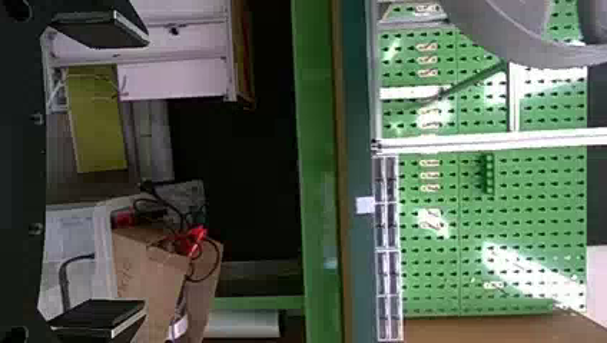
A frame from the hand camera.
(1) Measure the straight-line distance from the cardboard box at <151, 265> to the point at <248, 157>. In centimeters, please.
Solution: 67.5 centimeters
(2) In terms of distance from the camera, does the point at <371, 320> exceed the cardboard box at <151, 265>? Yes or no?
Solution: no
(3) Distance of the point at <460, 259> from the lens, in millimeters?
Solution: 1238 millimeters
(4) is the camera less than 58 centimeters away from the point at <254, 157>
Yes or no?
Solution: no
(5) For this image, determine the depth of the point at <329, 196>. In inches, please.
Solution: 18.9 inches
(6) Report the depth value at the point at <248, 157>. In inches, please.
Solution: 51.0 inches
